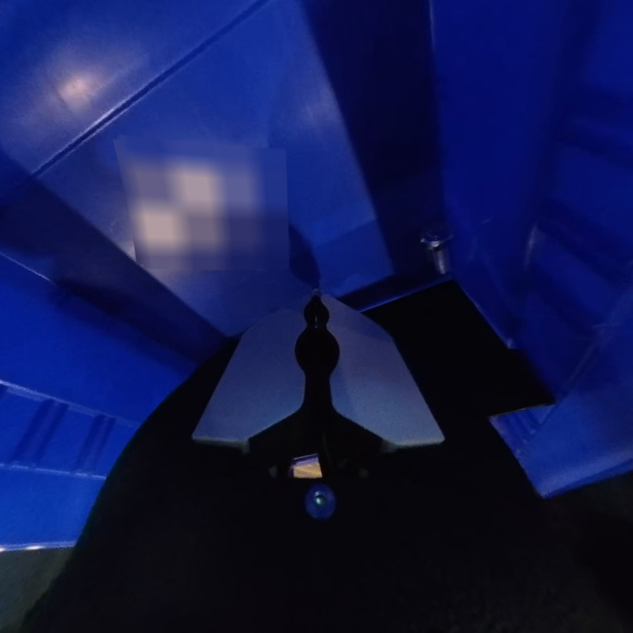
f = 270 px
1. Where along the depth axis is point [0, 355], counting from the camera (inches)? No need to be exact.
Maybe 4 inches.
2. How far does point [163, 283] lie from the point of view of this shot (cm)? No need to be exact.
14 centimeters.
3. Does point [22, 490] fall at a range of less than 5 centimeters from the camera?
No
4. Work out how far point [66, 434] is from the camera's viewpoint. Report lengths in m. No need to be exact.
The depth is 0.12 meters.
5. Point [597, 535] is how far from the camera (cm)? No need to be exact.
That's 24 centimeters.
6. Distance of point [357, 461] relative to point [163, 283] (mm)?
Close to 126 millimeters.
